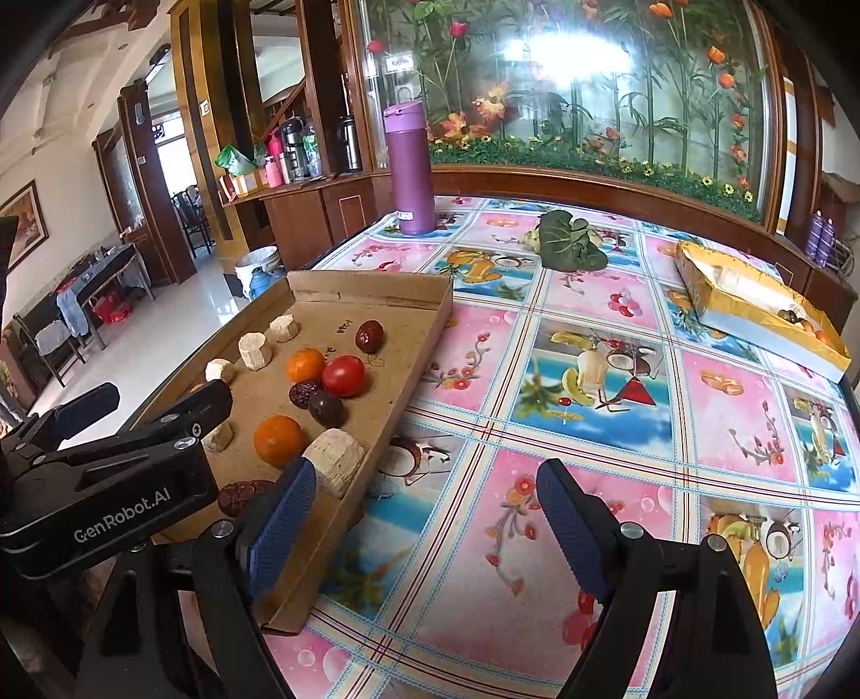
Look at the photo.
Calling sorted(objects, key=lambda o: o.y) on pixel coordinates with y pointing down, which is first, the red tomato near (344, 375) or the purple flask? the purple flask
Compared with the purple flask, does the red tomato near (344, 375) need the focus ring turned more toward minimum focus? yes
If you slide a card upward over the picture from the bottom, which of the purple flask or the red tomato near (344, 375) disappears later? the purple flask
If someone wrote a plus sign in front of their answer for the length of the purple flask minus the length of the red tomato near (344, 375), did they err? no
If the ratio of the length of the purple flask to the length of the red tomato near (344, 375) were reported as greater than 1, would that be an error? no
